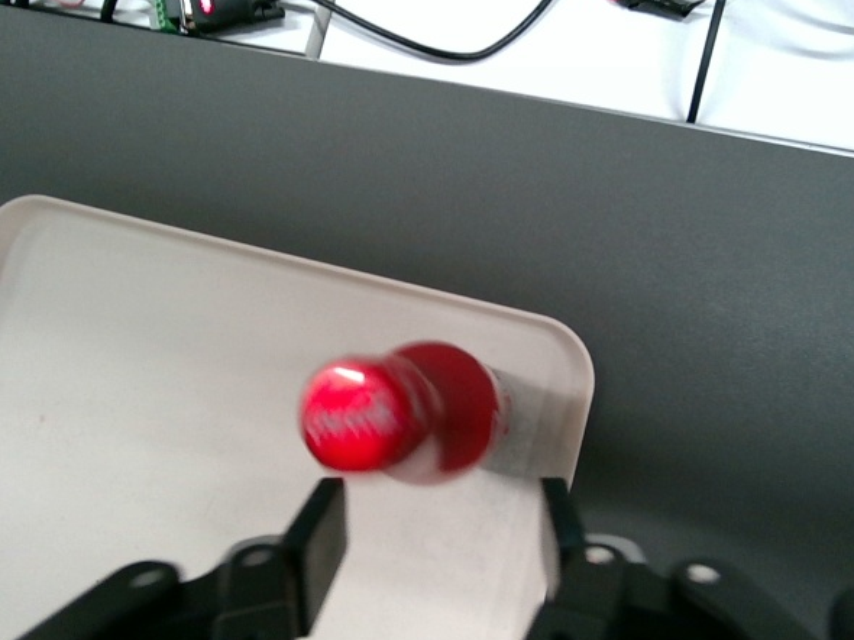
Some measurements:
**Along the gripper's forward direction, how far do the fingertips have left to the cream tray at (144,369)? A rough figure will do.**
7 inches.

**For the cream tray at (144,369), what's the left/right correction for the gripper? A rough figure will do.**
Left by 7 inches.

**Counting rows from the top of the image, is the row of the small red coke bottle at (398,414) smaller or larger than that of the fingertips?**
Smaller.

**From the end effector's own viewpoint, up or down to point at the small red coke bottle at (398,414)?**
Up.

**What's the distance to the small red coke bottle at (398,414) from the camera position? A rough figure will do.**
5 inches.

